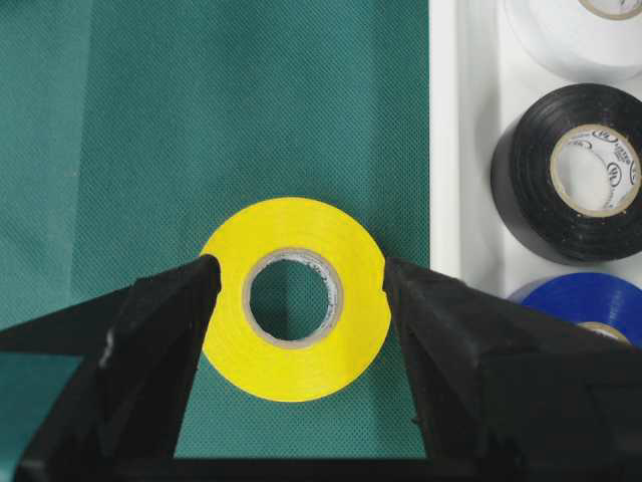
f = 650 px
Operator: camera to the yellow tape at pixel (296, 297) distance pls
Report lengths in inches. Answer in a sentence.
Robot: The depth of the yellow tape at pixel (296, 297) is 10.2 in.
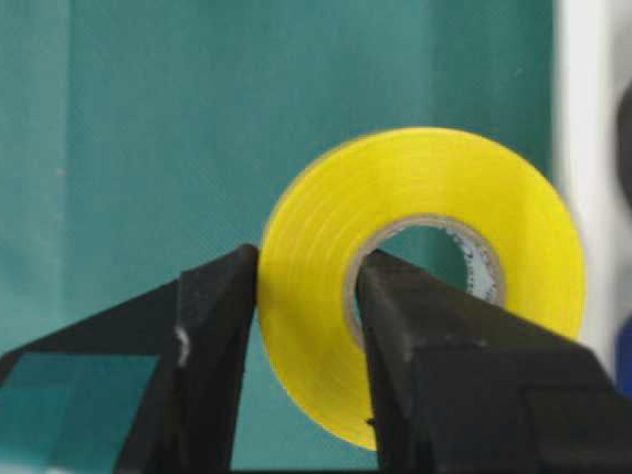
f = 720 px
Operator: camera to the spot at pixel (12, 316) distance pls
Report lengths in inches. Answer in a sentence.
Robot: The depth of the spot at pixel (12, 316) is 8.8 in.
